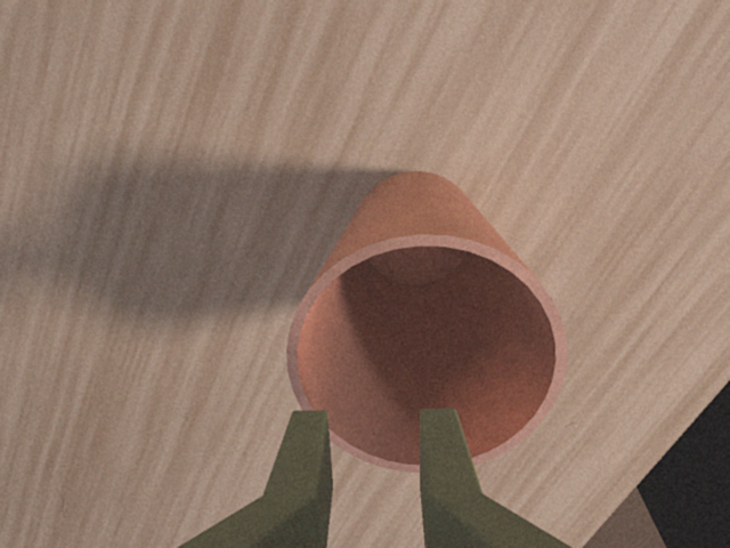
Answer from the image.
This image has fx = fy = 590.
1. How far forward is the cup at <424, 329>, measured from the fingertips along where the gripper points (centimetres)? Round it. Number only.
10
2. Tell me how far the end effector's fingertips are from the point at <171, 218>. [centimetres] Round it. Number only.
17
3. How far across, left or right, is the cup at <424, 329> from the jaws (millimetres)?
19 to the right
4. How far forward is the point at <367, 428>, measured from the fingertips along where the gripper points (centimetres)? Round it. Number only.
4
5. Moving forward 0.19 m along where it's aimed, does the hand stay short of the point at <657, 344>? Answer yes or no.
no
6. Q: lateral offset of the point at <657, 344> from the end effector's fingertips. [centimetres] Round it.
13 to the right
